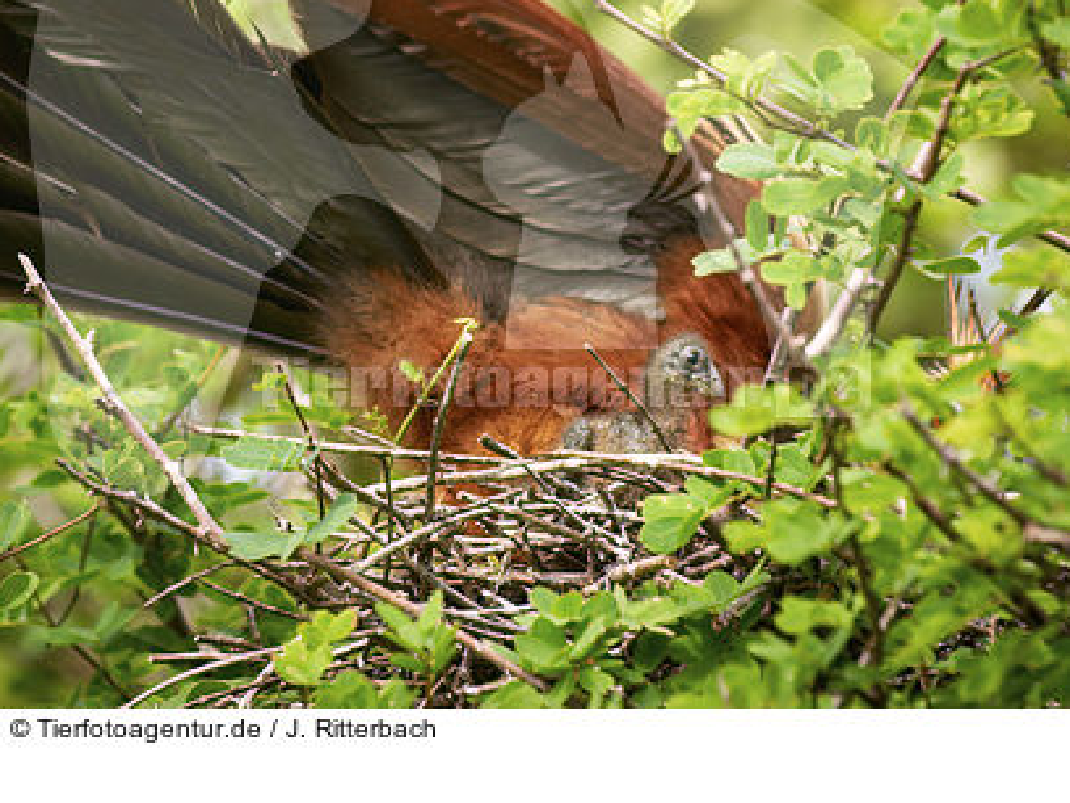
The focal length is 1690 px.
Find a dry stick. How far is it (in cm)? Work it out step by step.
Pixel: (203, 513)
Edge pixels: (19, 255), (544, 686)
Apparent span = √((544 − 19)² + (686 − 255)²) = 679 px
Physical span ≈ 24.9 cm
Depth = focal length × physical span ÷ apparent span = 1690 × 24.9 ÷ 679 = 62.0 cm
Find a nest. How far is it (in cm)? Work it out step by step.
Pixel: (439, 557)
Edge pixels: (156, 657), (822, 499)
Apparent span = √((822 − 156)² + (657 − 499)²) = 684 px
Physical span ≈ 27.1 cm
Depth = focal length × physical span ÷ apparent span = 1690 × 27.1 ÷ 684 = 67.0 cm
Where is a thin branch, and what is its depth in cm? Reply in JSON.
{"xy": [698, 64], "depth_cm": 62.2}
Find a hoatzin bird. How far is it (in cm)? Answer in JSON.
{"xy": [289, 158], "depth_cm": 75.2}
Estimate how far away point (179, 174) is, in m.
0.748
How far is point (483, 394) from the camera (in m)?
0.815
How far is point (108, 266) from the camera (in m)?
0.752
